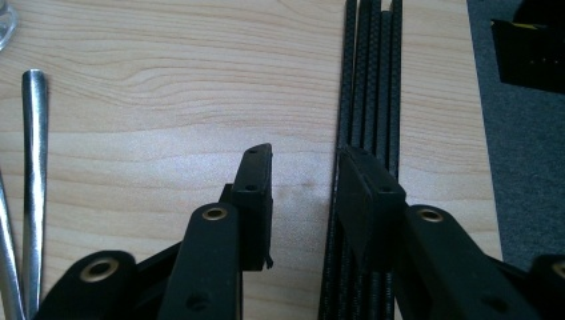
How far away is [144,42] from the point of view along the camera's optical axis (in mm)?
160

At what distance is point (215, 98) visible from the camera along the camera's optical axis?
0.472ft

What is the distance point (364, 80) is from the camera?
0.146 m

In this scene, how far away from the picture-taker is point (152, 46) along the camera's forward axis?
15.9 cm

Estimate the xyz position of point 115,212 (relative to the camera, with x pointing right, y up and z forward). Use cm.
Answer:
(-6.8, -2.2, 11.7)

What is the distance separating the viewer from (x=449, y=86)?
150mm

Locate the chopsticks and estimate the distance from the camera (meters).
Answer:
[369, 80], 0.145 meters

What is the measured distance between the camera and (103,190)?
0.121 metres

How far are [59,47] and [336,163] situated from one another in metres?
0.162

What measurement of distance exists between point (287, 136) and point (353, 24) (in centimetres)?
8.2

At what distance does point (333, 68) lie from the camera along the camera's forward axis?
15.4 centimetres

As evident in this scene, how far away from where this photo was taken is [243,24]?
0.168m

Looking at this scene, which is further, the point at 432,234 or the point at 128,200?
the point at 128,200

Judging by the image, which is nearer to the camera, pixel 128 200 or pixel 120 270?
pixel 120 270

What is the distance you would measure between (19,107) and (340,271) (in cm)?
16.7

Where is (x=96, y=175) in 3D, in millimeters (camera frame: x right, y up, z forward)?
(-80, -7, 124)

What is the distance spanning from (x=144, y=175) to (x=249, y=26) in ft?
0.338

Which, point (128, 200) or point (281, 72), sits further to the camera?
point (281, 72)
